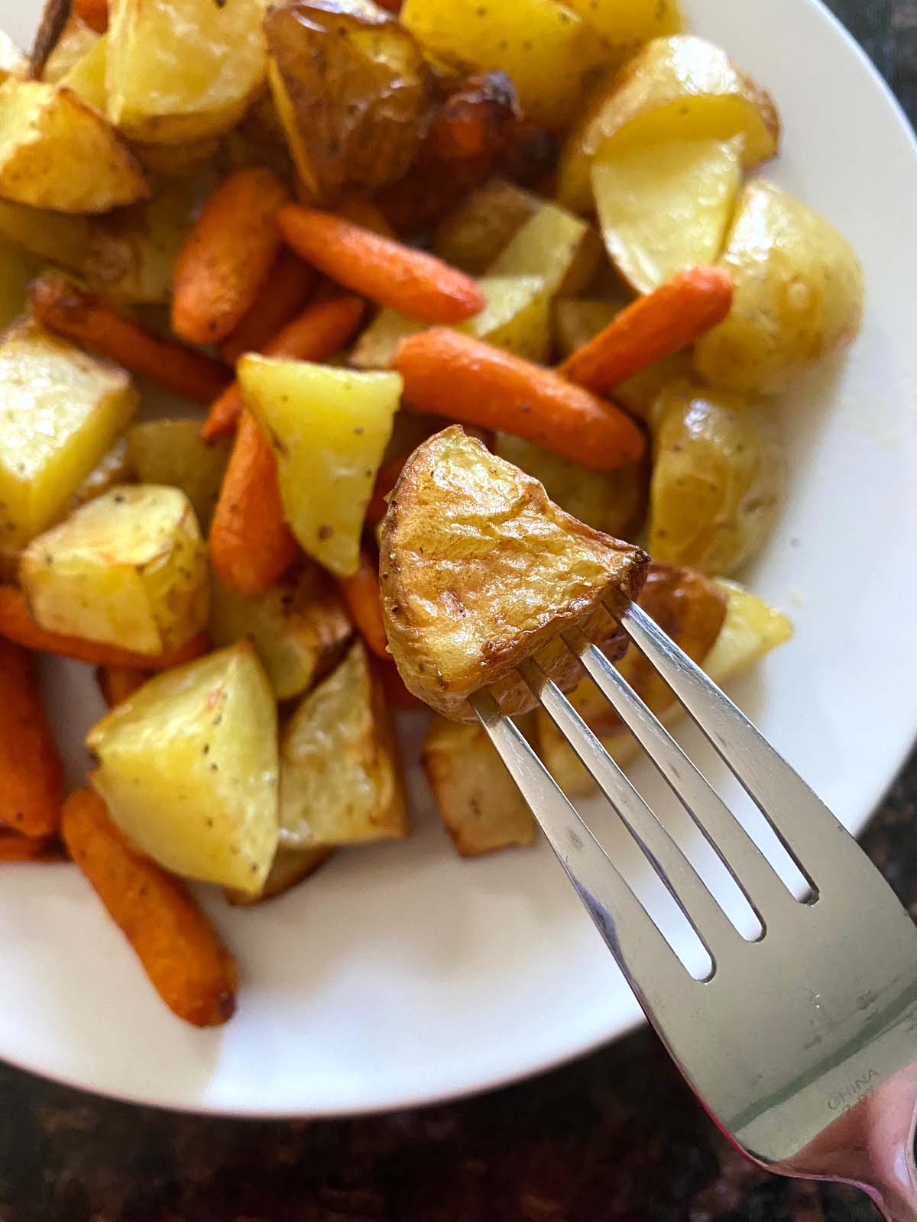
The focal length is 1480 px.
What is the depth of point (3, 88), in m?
0.244
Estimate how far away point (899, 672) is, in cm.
23.5
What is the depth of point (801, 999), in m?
0.163
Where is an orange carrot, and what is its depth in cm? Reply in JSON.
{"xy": [515, 399], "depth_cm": 23.6}
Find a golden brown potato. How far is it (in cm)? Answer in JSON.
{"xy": [490, 577], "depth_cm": 16.5}
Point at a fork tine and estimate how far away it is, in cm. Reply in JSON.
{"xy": [636, 818], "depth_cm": 16.3}
